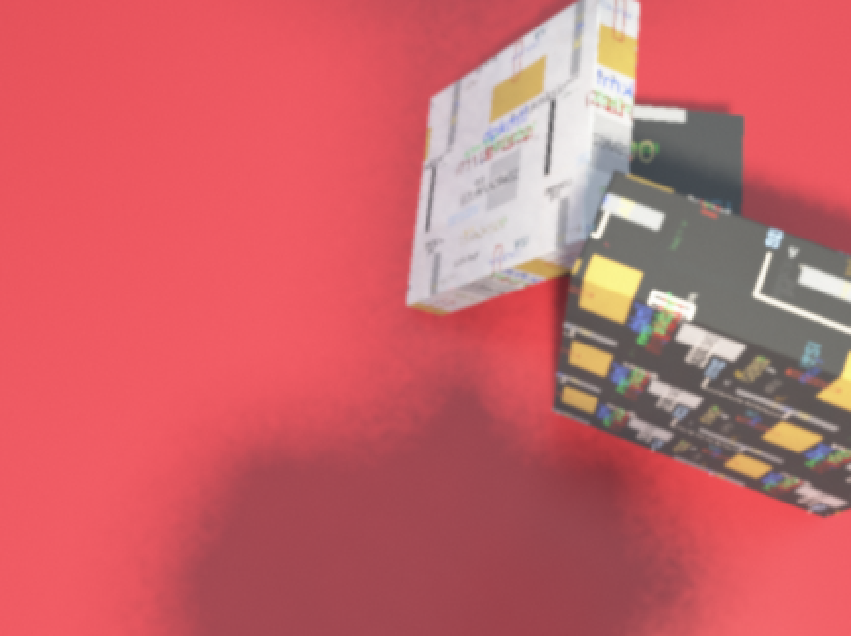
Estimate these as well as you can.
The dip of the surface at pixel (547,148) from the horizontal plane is 55 degrees.
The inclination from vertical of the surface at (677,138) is 90 degrees.
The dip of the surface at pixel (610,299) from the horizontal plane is 89 degrees.
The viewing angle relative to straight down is 16 degrees.
